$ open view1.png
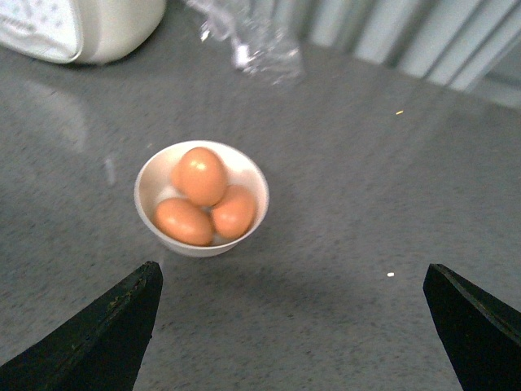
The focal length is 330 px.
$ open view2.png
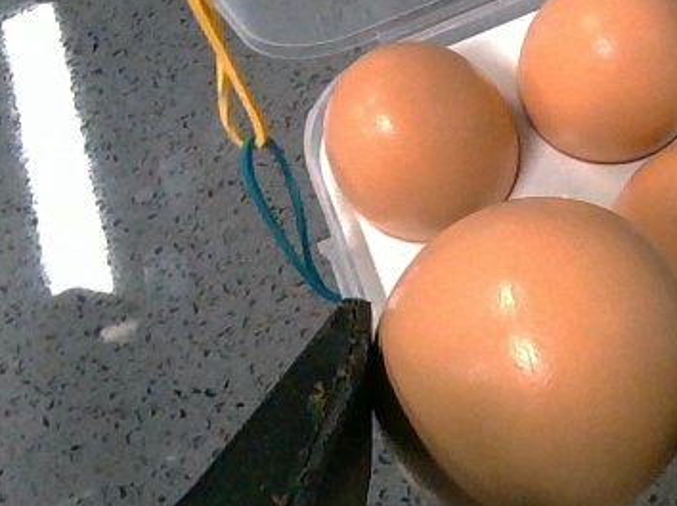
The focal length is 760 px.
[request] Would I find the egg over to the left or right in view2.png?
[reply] right
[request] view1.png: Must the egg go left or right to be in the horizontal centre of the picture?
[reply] right
